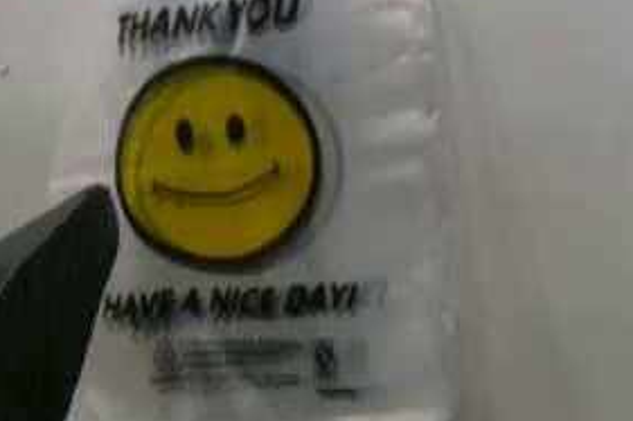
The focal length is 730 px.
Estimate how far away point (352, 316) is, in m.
0.532
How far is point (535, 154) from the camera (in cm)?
50.6
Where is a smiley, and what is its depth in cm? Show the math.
Pixel: (219, 156)
Opposite edges: (116, 162), (321, 162)
Size in the image = 321 - 116 = 205 px
True size ~ 15.8 cm
Distance = focal length * true size / size in the image = 730 * 15.8 / 205 = 56.3 cm
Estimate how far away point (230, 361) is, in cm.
55.6
